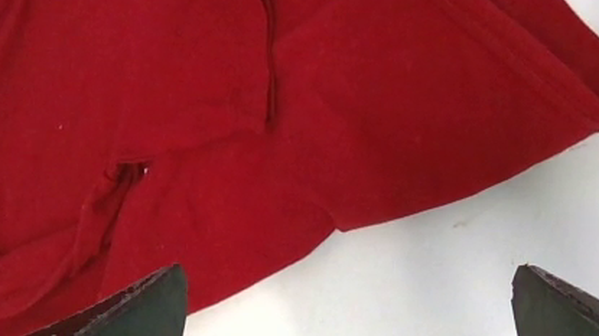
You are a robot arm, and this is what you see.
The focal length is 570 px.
**how far sideways is the red cloth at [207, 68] from the tool tip
Use millimetres. Just the number. Use signs: + is right.**
-81

**How much reach is still needed along the approach axis to get level with the red cloth in millimetres? Just the number.**
184

